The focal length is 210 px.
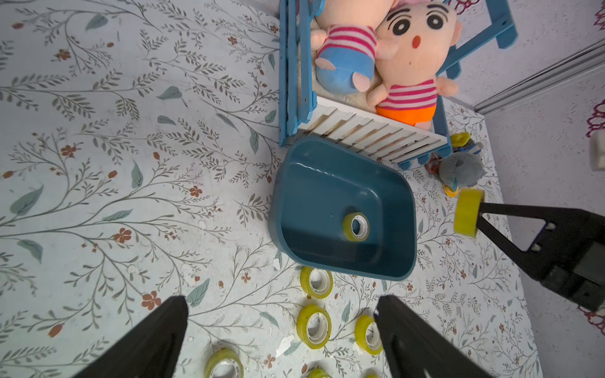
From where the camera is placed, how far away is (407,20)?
315 mm

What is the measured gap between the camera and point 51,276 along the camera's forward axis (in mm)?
212

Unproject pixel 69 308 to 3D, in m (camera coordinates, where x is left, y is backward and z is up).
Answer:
(0.220, -0.212, -0.115)

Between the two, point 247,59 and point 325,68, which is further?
point 247,59

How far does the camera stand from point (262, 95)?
35.9 centimetres

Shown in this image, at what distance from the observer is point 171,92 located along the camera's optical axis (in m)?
0.296

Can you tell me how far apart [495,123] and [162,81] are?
3.303 feet

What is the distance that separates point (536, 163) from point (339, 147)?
742 millimetres

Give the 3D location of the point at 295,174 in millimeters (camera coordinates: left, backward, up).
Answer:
(-11, -356, 21)

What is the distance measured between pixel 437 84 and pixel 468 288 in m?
0.441

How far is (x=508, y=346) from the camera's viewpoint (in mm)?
508

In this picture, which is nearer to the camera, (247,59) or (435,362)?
(435,362)

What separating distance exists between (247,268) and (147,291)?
0.379 ft

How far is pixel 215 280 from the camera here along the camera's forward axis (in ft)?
0.894

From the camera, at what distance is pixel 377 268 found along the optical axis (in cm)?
36.4

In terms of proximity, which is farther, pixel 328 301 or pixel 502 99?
pixel 502 99

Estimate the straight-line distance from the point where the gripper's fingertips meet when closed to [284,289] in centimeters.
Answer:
23.2

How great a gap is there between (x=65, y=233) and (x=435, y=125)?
0.577 metres

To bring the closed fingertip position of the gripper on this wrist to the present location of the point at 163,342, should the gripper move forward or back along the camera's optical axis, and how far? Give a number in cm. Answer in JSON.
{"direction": "back", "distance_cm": 2.0}

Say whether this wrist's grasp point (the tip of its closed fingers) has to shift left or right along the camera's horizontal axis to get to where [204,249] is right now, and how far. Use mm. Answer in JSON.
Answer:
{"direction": "left", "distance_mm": 108}

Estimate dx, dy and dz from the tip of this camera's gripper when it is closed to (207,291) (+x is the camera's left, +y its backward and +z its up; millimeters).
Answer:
(101, -170, -72)

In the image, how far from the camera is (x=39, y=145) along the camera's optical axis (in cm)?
22.9

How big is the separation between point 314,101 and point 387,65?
16.2cm

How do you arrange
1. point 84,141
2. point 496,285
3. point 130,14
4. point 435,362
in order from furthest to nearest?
point 496,285 > point 130,14 > point 84,141 > point 435,362

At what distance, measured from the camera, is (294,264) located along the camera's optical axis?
1.065 feet

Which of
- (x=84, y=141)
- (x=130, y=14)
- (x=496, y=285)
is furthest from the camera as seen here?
(x=496, y=285)

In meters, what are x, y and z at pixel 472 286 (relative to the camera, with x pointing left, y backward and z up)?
(-0.438, -0.500, -0.220)
